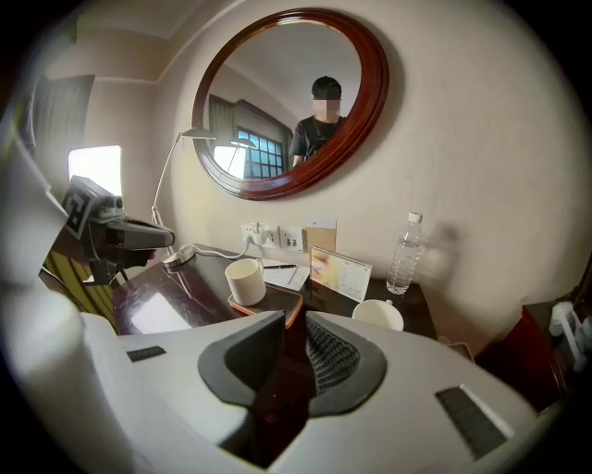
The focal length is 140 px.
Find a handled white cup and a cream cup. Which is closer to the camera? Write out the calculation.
Handled white cup: pixel (376, 315), depth ~ 21.4 cm
Cream cup: pixel (244, 280), depth ~ 28.5 cm
Depths: 21.4 < 28.5
Closer to the camera: handled white cup
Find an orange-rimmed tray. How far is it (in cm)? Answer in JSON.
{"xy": [280, 305], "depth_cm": 31.5}
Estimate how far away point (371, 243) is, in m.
0.376
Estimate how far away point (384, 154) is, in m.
0.283
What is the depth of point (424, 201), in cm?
27.8
